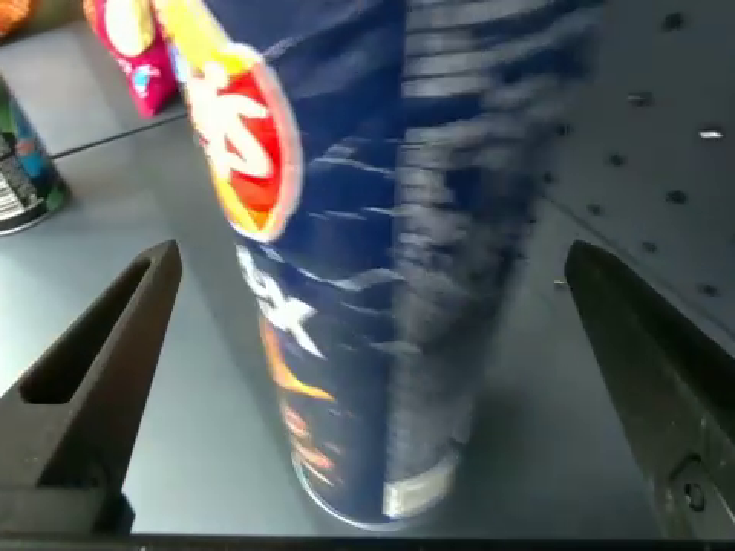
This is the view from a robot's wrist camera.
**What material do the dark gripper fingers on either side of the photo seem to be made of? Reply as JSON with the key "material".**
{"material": "plastic"}

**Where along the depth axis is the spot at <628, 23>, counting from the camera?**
17.1 cm

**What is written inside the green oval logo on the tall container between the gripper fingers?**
The oval logo on that container is red and yellow, not green.

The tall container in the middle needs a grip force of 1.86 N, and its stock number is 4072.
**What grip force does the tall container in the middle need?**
1.86 N

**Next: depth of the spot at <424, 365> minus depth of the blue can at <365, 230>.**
2.8 cm

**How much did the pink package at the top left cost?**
Can't tell from the photo.

